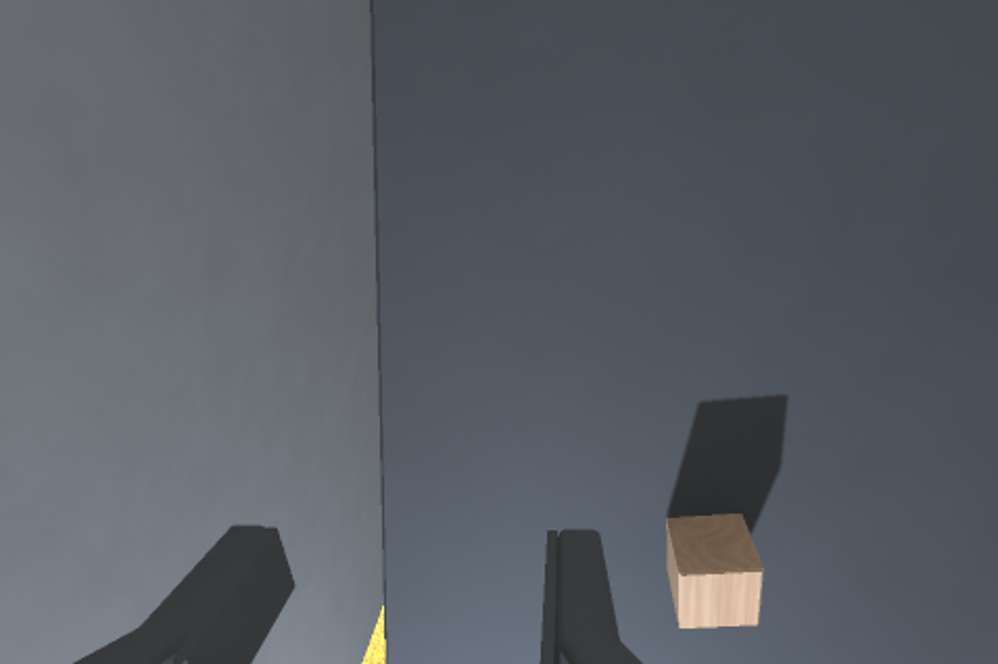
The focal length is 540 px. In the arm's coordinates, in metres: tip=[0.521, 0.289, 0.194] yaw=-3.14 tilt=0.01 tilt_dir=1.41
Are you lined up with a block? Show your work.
Block: at (713, 571)
Where the gripper would land: (495, 322)
Error right in the picture ≈ 0.092 m
Error up in the picture ≈ -0.100 m
Picture right, in the arm's axes = (cos(yaw), sin(yaw)) = (cos(-3.14), sin(-3.14)) = (-1.000, -0.002)
Picture up, in the arm's axes = (-sin(yaw), cos(yaw)) = (0.002, -1.000)
Move = error right × picture right + error up × picture up = 0.092 × (-1.000, -0.002) + (-0.100) × (0.002, -1.000) = (-0.092, 0.100) m
Target = tip + move = (0.521, 0.289) + (-0.092, 0.100) = (0.429, 0.389) m
Distance to move = √((-0.092)² + 0.100²) = 0.136 m
Lined up (within 0.02 m)? 0.136 ≥ 0.02, so no
